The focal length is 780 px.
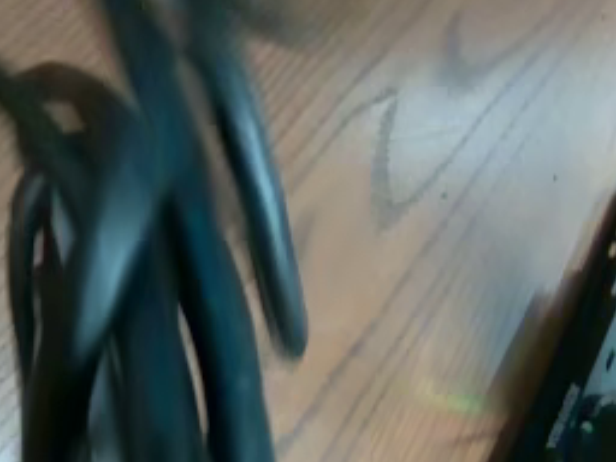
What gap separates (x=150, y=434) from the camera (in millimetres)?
61

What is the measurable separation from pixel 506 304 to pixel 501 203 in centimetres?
5.7

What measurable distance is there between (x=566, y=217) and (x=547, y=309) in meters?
0.063

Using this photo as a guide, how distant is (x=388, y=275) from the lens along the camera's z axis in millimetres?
371

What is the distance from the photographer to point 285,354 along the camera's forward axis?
31.6cm

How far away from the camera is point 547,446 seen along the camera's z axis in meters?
0.442

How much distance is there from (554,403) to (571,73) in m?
0.212

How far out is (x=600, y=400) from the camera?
1.494ft

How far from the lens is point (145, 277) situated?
0.066 meters

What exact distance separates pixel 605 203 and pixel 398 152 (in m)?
0.244

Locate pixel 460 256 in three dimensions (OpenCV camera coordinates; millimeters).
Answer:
(78, 14, 421)

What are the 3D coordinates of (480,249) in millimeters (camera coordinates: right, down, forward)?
(91, 11, 436)

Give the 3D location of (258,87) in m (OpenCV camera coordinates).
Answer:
(-0.020, -0.056, 0.312)

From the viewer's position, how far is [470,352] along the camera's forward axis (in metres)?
0.424

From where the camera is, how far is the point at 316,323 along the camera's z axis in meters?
0.331

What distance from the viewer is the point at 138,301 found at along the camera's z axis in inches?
2.58

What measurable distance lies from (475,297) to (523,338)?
0.202 feet
